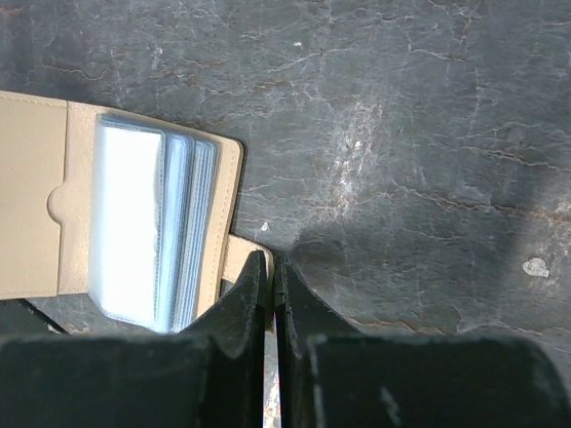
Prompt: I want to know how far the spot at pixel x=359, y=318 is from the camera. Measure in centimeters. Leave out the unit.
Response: 15.8

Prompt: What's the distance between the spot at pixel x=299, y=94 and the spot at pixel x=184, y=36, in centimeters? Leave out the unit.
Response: 6.3

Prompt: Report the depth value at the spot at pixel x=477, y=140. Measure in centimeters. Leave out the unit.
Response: 13.0

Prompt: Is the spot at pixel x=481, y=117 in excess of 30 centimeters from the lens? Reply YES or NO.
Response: NO.

